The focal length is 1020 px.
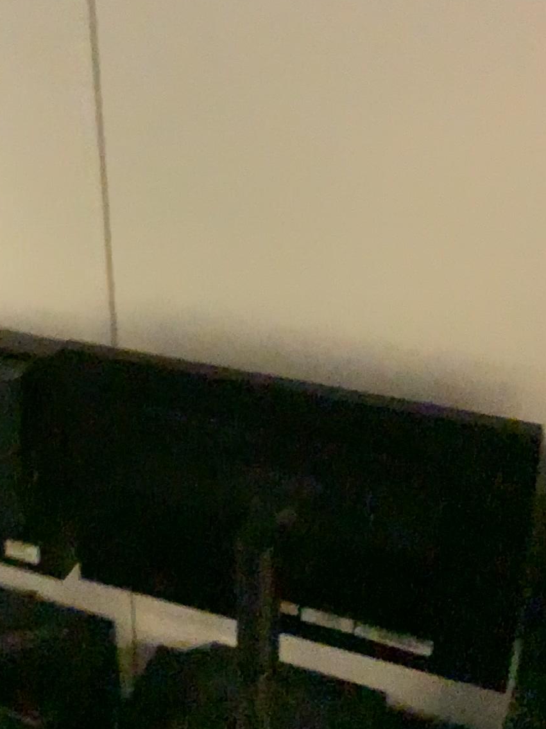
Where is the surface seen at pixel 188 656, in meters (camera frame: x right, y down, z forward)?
(-0.12, 0.41, 1.49)

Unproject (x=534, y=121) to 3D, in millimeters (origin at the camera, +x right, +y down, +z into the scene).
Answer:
(253, -235, 996)

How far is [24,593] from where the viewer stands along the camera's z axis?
155 cm

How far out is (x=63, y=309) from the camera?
1.30 m

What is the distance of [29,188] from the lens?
1.24 m

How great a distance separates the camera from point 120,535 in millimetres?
1328

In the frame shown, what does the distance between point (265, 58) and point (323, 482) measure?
0.46 m

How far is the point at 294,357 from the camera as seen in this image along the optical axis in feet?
4.01

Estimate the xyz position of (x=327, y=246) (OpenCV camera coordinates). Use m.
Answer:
(0.06, -0.13, 1.14)

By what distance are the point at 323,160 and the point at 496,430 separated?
0.35 meters

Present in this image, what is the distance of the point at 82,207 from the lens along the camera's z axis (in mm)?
1218

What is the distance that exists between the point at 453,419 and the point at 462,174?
27 cm

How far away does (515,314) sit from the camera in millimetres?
1100

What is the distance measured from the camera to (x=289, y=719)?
1316mm

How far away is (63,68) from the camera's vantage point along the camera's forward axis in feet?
3.73
